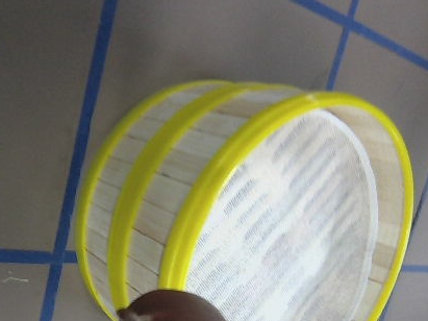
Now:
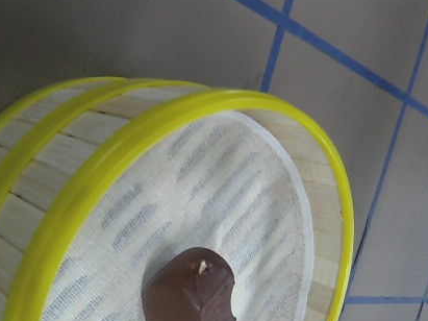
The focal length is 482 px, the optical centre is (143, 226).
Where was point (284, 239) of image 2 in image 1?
[353, 208]
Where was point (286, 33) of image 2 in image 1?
[351, 33]
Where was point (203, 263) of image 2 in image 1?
moved
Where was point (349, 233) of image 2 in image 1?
[409, 203]
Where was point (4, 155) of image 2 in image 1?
[143, 145]
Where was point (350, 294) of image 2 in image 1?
[406, 261]
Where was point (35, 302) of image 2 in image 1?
[186, 248]
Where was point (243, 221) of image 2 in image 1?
[320, 194]
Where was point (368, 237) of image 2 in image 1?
[422, 211]
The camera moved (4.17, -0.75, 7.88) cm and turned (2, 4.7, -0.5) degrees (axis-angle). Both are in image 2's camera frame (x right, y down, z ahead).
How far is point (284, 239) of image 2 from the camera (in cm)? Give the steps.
Same point in image 1: (353, 208)
Lens distortion: small
Corrected for the turn = (353, 208) rotated by (-2, -4.7, 0.5) degrees = (307, 227)
Parallax in x = 307 - 284 = 23 px
Pixels from centre = 307 - 143 = 164 px
Depth = (focal length × move right - pixels from centre × move ahead) / parallax = (482 × 4.17 - 164 × 7.88) / 23 = (2009.94 - 1292.32) / 23 = 717.62 / 23 = 31.2 cm
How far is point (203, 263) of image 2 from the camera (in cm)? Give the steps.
Same point in image 1: it moved, so can't triangulate
Depth ≈ 24.3 cm
